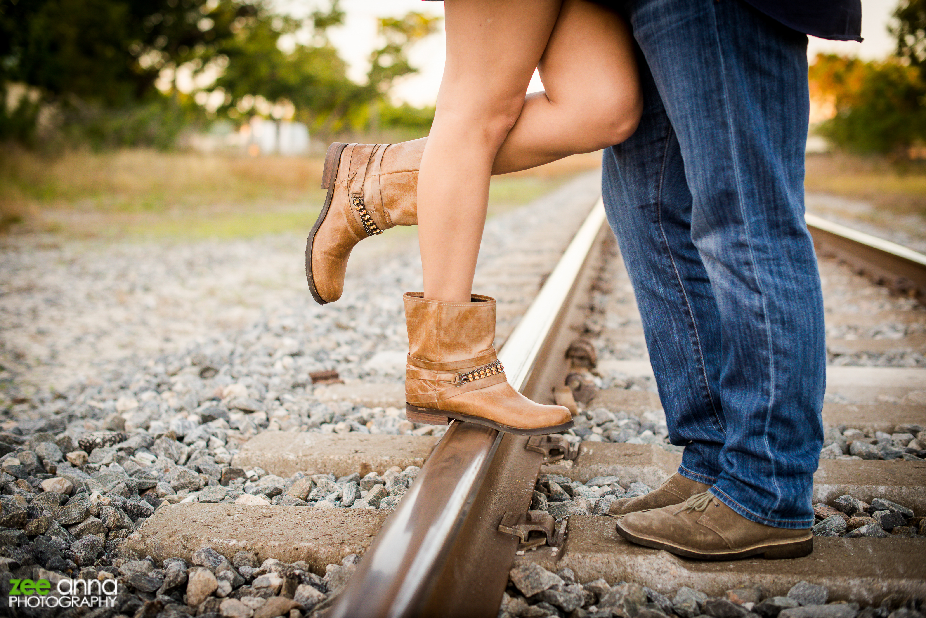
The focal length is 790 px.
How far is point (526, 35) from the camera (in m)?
1.13
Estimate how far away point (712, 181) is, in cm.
108.4
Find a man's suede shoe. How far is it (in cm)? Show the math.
Position in the image: (710, 532)
Opposite edges: (618, 521), (812, 543)
Apparent size = √((812 − 618)² + (543 − 521)²) = 195 px
True size ≈ 28.5 cm
Depth = focal length × true size / apparent size = 790 × 28.5 / 195 = 115.5 cm
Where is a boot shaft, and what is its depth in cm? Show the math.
Position in the image: (449, 328)
Opposite edges: (407, 327), (494, 328)
Apparent size = √((494 − 407)² + (328 − 327)²) = 87 px
True size ≈ 14.3 cm
Depth = focal length × true size / apparent size = 790 × 14.3 / 87 = 129.9 cm
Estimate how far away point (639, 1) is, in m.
1.09
